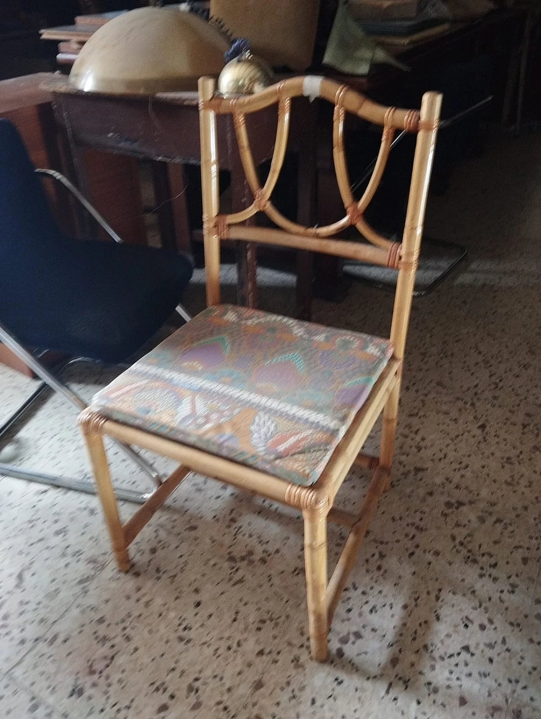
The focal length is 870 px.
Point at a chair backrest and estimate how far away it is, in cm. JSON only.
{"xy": [352, 207], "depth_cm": 147.6}
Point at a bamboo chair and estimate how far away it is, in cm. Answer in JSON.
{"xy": [195, 382], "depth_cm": 141.4}
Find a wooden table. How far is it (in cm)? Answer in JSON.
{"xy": [178, 148], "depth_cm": 176.1}
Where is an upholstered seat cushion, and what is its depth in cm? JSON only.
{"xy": [251, 389], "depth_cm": 139.4}
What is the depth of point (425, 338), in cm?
223.3
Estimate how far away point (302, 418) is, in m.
1.338
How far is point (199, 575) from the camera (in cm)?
158.0
